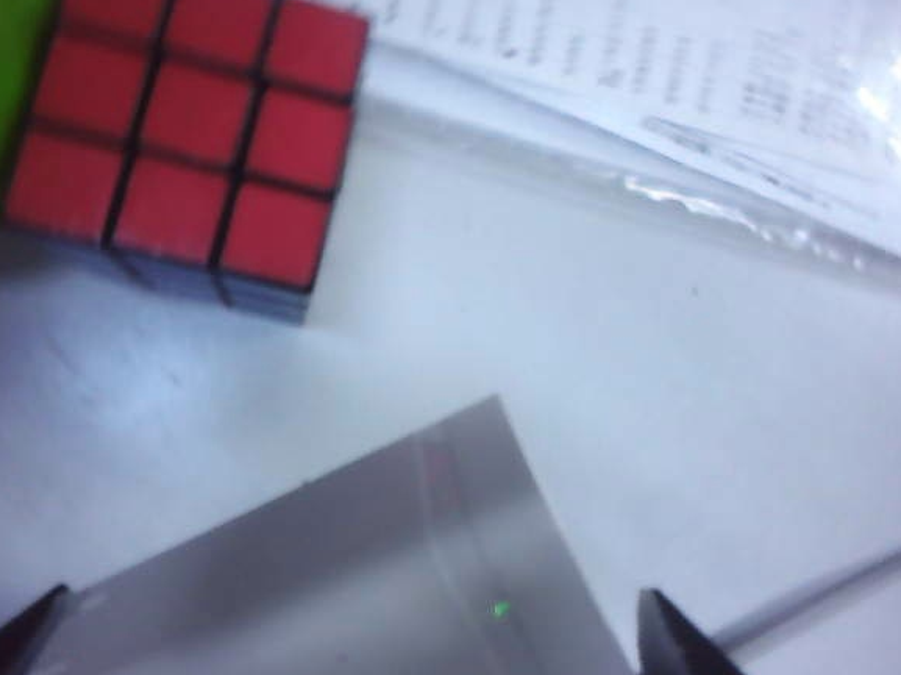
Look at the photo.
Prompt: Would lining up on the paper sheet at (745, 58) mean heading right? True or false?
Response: True.

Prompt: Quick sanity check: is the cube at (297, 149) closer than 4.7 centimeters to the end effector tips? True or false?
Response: False.

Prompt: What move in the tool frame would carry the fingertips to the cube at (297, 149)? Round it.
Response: Left: 0.02 meters, up: 0.04 meters and forward: 0.07 meters.

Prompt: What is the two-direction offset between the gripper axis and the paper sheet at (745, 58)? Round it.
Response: Right: 0.10 meters and up: 0.04 meters.

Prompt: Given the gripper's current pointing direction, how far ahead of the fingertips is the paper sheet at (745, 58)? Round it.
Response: 0.15 meters.

